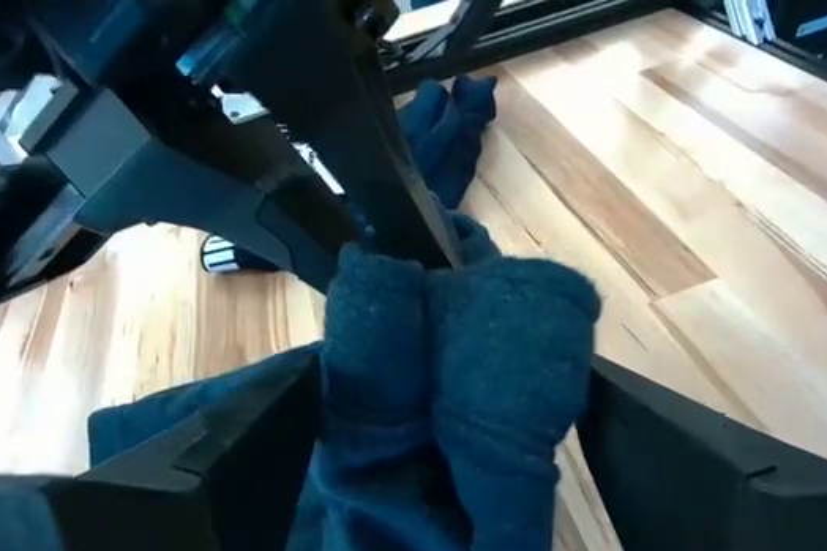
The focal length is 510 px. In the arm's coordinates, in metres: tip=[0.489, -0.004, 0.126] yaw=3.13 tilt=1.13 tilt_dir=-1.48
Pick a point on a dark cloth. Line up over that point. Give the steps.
Dark cloth: pixel (455, 349)
Going straight down, the gripper lands at: (451, 377)
Offset right in the picture ~ 0.003 m
Offset up in the picture ~ -0.006 m (as if seen from straight overhead; perspective puts the point's pixel above the landing spot)
Picture right, in the arm's axes = (cos(yaw), sin(yaw)) = (cos(3.13), sin(3.13)) = (-1.000, 0.012)
Picture up, in the arm's axes = (-sin(yaw), cos(yaw)) = (-0.012, -1.000)
Move = offset right * picture right + offset up * picture up = 0.003 * (-1.000, 0.012) + (-0.006) * (-0.012, -1.000) = (-0.003, 0.006) m
Target = tip + move = (0.489, -0.004) + (-0.003, 0.006) = (0.486, 0.002) m
Distance to move = sqrt((-0.003)**2 + 0.006**2) = 0.007 m
Already lined up (within 0.02 m)? 0.007 < 0.02, so yes
